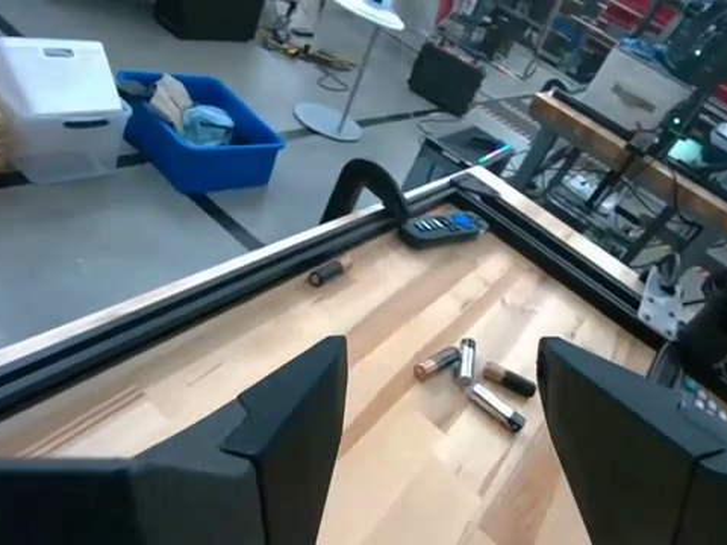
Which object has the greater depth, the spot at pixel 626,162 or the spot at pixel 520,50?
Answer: the spot at pixel 520,50
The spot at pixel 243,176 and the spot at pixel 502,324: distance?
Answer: 5.5 feet
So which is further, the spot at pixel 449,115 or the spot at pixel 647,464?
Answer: the spot at pixel 449,115
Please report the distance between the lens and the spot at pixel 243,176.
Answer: 6.5 feet
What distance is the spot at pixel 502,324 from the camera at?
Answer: 1.6 feet
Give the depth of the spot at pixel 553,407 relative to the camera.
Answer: 0.3 feet
